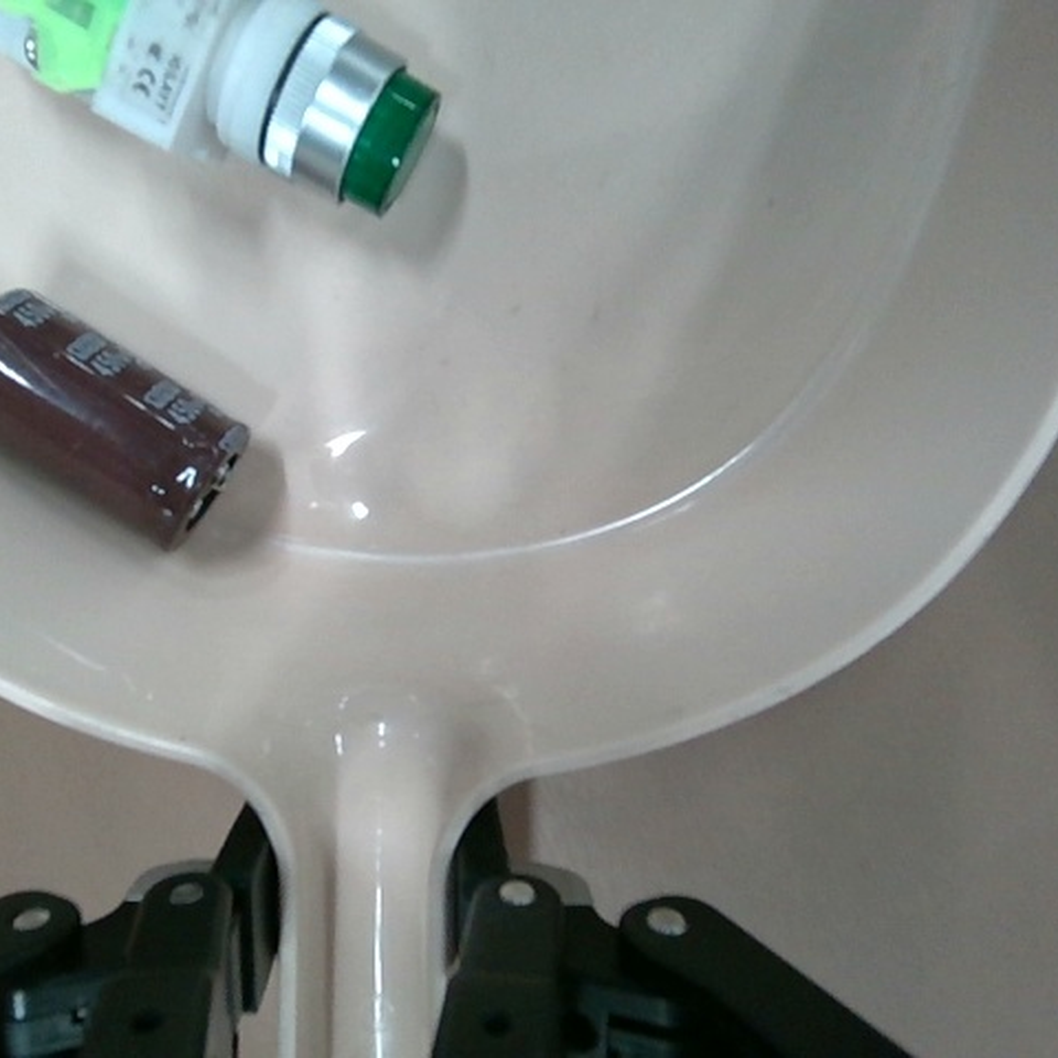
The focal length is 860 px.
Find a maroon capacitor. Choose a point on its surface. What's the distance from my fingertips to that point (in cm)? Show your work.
Where the fingertips would meet: pixel (372, 861), depth ≈ 16.4 cm
Maroon capacitor: pixel (34, 380), depth ≈ 16.1 cm
Ahead = object depth - fingertip depth = 16.1 - 16.4 = -0.3 cm
Right of the fingertips ≈ -6.4 cm
Down from the fingertips ≈ -9.2 cm
Distance = √(ahead² + right² + down²) = √((-0.3)² + (-6.4)² + (-9.2)²) = 11.2 cm
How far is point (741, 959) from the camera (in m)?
0.102
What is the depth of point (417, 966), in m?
0.132
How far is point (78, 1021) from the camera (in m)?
0.106
